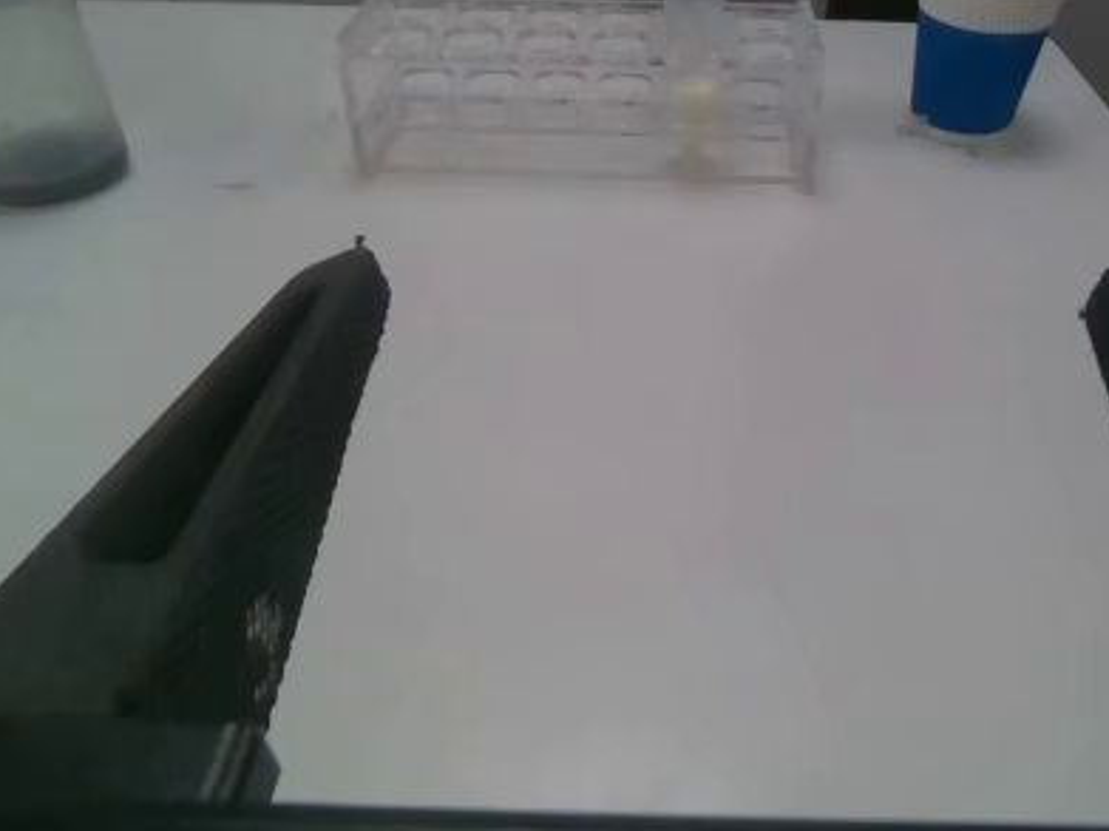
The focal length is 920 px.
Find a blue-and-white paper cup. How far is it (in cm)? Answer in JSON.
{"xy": [985, 24], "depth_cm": 47.7}
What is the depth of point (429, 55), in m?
0.48
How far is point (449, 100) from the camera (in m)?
0.48
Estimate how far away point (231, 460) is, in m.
0.08
